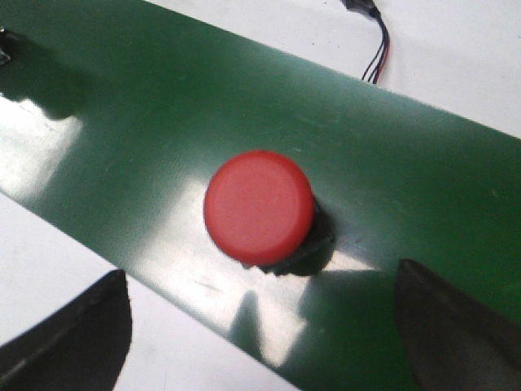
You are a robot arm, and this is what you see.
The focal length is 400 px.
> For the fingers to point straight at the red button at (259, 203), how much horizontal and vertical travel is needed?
left 0.003 metres, then up 0.022 metres
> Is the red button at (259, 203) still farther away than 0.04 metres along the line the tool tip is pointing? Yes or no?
no
